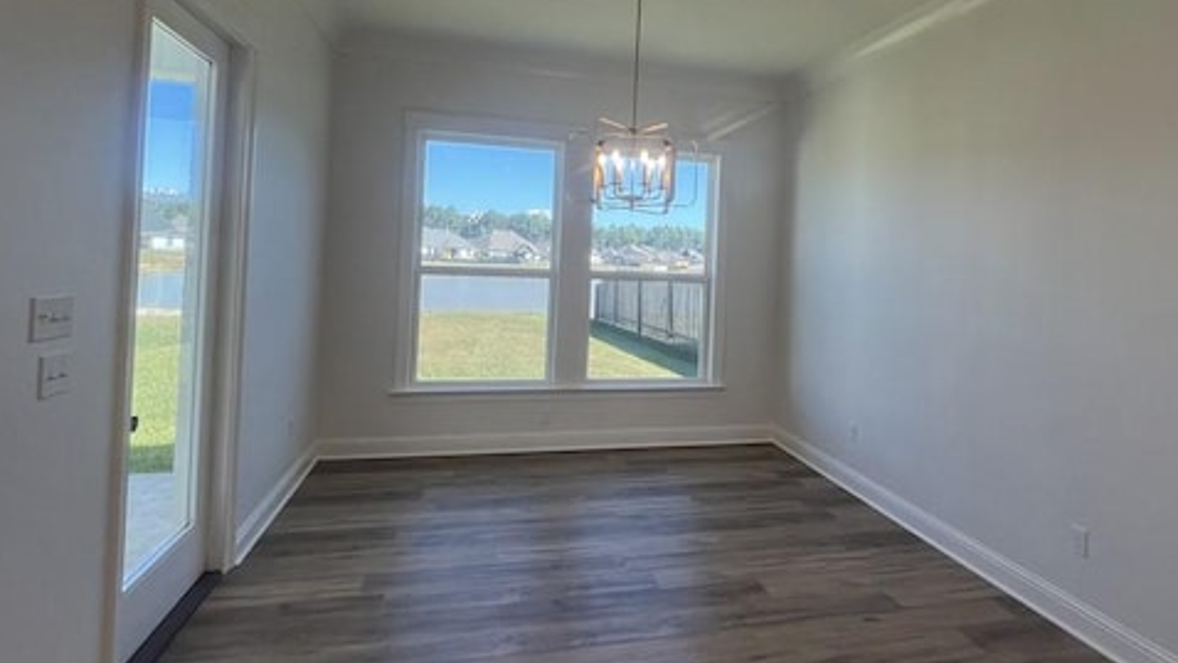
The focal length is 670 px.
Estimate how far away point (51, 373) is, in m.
1.59
